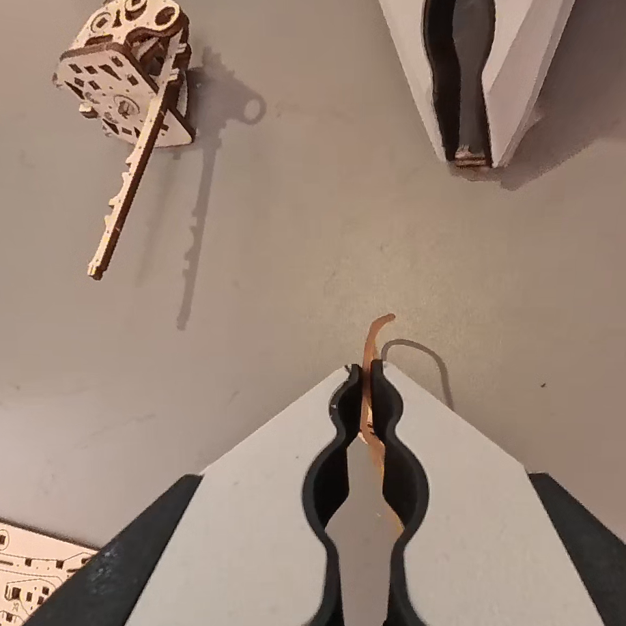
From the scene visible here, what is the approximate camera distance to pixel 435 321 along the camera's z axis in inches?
7.56

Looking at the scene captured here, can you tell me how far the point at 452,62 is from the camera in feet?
0.62

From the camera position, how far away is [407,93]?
0.22m

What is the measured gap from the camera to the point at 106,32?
0.23 meters

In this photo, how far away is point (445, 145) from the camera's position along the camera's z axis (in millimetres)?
194

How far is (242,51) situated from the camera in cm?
26.0

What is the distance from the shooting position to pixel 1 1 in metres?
0.34

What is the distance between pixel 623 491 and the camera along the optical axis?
0.15 m

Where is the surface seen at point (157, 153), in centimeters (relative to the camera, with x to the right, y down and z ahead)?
(-6.4, -6.3, 26.8)

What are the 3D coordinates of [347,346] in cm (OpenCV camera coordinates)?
(1.5, 1.5, 20.4)

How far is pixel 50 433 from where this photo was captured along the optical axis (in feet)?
0.84
